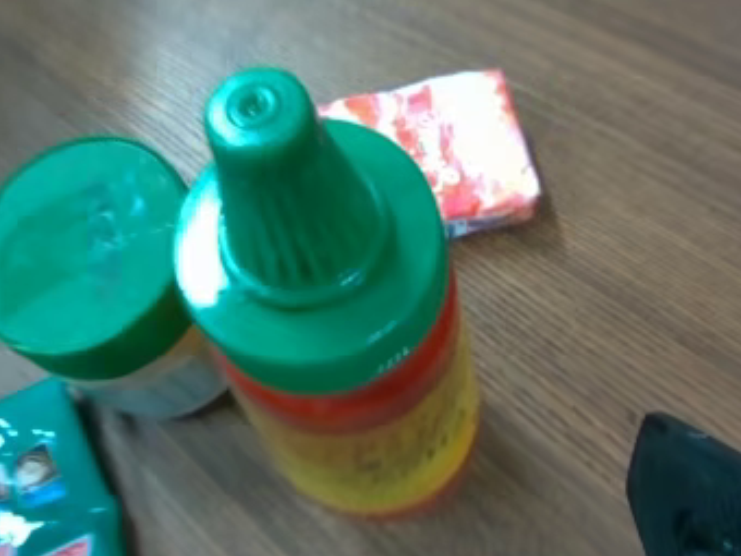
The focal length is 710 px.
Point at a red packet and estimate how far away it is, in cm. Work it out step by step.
Location: (443, 116)
Opposite edges: (416, 84), (449, 233)
Span in pixels = sqrt((449 - 416)^2 + (233 - 84)^2) = 153 px
Actual span: about 5.7 cm
Depth = focal length * actual span / span in pixels = 710 * 5.7 / 153 = 26.5 cm
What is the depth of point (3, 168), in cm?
31.5
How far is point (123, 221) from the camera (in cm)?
19.0
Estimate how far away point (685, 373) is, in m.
0.223
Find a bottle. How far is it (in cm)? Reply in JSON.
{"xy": [312, 267], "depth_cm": 9.0}
